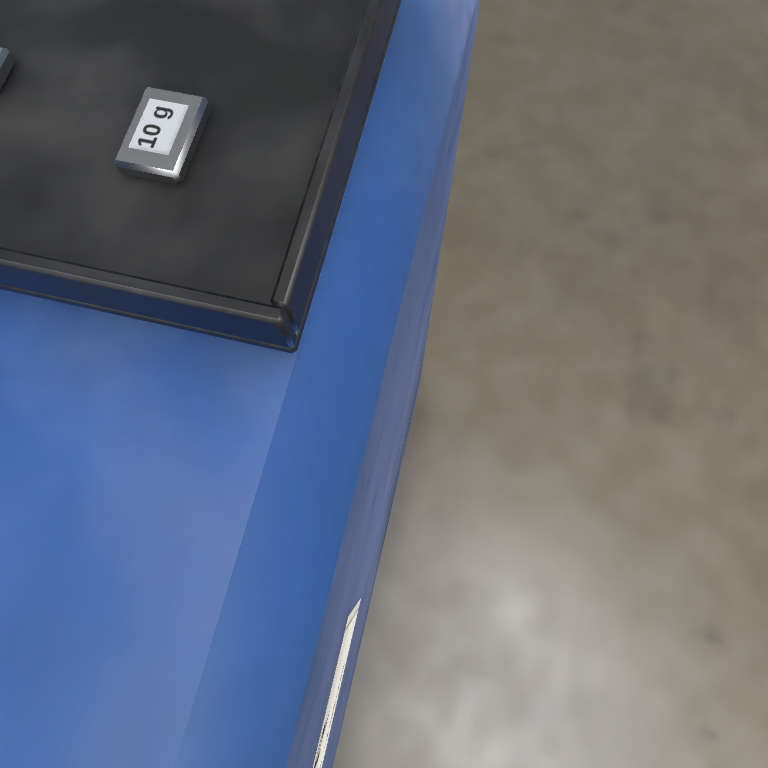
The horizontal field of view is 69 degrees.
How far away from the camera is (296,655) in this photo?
132mm

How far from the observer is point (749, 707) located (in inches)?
25.24

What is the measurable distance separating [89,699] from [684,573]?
733mm

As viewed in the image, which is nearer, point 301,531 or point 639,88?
point 301,531

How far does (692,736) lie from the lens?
634 millimetres

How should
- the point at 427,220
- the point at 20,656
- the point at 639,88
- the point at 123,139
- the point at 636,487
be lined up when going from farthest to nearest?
1. the point at 639,88
2. the point at 636,487
3. the point at 427,220
4. the point at 123,139
5. the point at 20,656

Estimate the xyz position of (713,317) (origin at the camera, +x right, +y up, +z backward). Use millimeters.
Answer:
(463, 93, -781)

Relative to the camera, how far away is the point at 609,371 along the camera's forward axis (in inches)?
29.94

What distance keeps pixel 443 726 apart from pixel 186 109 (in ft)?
2.266

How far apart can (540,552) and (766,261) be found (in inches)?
21.24

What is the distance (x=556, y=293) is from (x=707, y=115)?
1.332 feet

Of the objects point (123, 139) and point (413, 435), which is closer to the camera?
point (123, 139)

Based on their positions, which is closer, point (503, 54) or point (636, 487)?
point (636, 487)

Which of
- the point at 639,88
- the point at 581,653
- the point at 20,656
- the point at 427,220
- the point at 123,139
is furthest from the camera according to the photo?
the point at 639,88

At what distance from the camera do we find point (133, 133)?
0.476 feet

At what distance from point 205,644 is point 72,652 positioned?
0.028 metres

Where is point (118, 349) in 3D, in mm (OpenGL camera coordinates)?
(-66, 9, -137)

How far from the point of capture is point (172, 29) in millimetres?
162

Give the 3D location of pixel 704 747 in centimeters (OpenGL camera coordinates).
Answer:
(36.4, -41.2, -63.0)

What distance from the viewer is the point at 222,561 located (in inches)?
4.82

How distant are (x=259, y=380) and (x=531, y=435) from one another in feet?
2.122

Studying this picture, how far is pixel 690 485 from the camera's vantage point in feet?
2.345

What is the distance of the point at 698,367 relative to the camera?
760 millimetres
